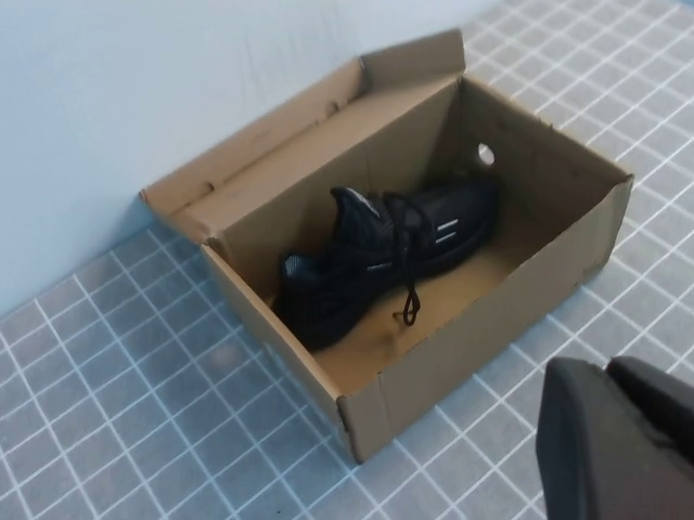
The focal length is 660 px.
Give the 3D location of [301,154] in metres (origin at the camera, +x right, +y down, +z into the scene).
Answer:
(-0.043, -0.127, 0.691)

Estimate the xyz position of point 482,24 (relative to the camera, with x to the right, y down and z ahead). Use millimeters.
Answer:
(192, -348, 919)

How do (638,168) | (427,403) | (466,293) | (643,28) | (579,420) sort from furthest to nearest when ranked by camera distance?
(643,28), (638,168), (466,293), (427,403), (579,420)

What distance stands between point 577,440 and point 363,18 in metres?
0.780

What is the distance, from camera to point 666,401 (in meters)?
0.093

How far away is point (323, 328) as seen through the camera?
63.0 centimetres

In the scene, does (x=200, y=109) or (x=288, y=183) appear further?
(x=200, y=109)

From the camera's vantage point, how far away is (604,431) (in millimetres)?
86

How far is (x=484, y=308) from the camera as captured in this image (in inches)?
20.80

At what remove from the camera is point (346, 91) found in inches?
31.78

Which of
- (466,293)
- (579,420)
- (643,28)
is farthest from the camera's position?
(643,28)

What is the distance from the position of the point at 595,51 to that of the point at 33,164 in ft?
2.233

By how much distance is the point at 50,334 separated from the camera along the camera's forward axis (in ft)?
2.403

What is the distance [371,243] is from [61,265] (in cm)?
37.9

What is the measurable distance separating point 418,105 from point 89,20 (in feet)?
1.025

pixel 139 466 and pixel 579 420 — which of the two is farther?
pixel 139 466

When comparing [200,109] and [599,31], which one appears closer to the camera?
[200,109]

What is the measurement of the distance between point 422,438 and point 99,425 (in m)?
0.318

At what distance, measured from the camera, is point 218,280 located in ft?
2.036

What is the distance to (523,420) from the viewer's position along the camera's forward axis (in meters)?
0.585

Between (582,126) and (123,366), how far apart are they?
0.585m

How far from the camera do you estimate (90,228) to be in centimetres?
74.6

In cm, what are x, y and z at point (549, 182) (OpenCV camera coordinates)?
(20.0, -9.0, 64.3)
